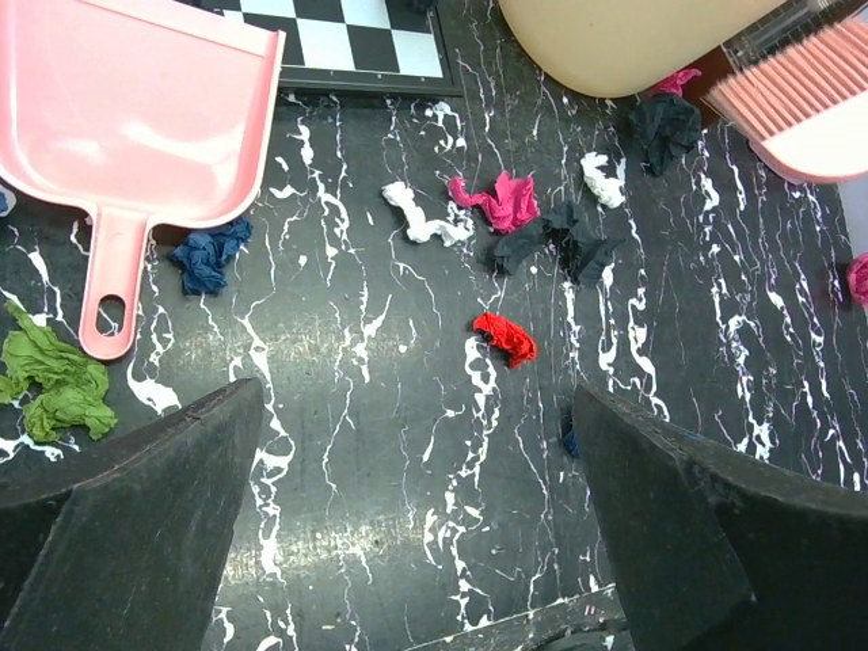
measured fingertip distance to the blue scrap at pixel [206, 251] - 21.1 cm.
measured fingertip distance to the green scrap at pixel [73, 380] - 22.5 cm.
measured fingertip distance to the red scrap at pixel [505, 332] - 25.4 cm.
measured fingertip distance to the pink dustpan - 25.7 cm.
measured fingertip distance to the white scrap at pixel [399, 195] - 25.6 cm.
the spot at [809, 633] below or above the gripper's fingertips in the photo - Below.
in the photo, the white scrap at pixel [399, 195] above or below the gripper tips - Above.
